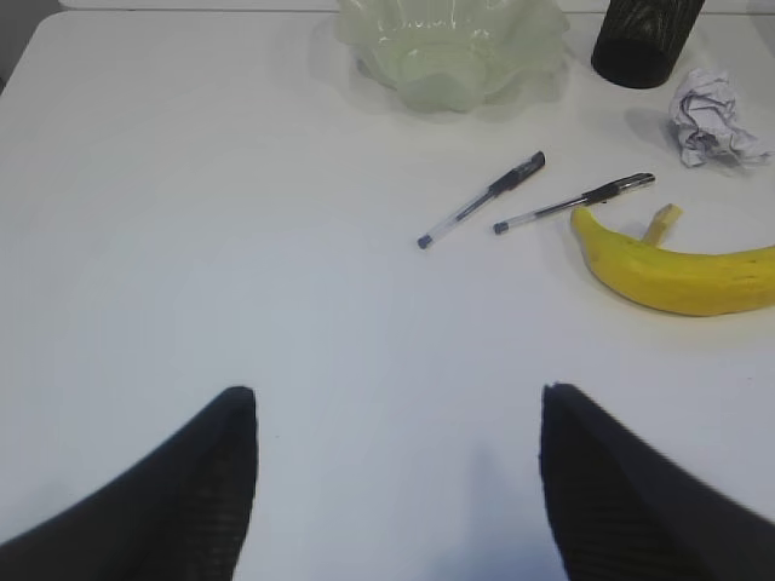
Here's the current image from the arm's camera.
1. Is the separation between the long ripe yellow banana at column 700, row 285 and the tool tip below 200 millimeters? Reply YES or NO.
NO
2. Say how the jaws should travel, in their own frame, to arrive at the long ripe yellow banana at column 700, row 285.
205 millimeters to the right; 81 millimeters down; 272 millimeters forward
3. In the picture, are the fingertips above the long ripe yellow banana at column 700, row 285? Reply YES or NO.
NO
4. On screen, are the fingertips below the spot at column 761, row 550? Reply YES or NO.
NO
